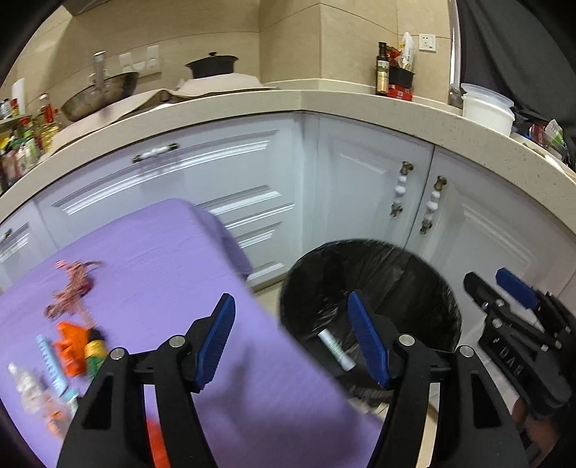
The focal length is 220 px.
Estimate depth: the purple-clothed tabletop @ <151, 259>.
24.0 centimeters
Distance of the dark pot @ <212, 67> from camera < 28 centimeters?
no
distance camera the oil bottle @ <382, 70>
55.1 centimeters
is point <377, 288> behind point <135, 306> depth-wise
yes
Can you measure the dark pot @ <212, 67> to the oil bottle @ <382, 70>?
58.9 centimeters
